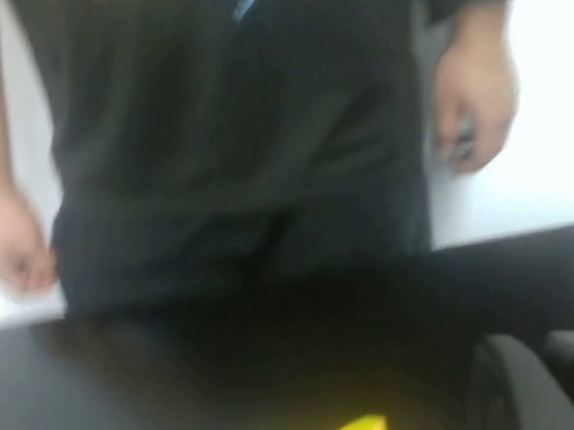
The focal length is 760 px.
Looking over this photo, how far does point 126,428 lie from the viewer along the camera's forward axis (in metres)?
0.556

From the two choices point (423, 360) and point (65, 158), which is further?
point (65, 158)

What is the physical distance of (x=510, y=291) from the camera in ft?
1.849

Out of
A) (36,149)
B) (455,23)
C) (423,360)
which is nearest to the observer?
(423,360)

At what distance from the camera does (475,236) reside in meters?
0.747

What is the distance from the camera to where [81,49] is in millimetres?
586

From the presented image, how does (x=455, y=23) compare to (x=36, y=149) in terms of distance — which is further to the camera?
(x=36, y=149)

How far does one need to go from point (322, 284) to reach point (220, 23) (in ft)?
0.748

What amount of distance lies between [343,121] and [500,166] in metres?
0.197

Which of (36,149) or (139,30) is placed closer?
(139,30)

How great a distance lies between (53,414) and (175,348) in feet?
0.364

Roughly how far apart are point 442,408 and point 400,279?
0.489ft

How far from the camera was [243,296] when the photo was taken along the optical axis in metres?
0.663

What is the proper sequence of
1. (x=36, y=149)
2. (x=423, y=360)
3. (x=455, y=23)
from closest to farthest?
(x=423, y=360), (x=455, y=23), (x=36, y=149)

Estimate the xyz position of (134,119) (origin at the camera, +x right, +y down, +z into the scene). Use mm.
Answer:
(-124, -78, 616)

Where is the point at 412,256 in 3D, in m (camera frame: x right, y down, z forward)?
(0.104, 0.035, 0.638)

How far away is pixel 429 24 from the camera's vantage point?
0.684 metres

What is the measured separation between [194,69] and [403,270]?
0.763 ft

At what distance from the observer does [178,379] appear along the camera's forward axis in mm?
589

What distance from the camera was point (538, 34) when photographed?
0.692 metres

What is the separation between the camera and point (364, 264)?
65.0 centimetres

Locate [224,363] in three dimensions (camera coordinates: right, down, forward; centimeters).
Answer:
(-4.9, 11.6, 58.9)

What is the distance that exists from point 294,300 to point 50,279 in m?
0.278
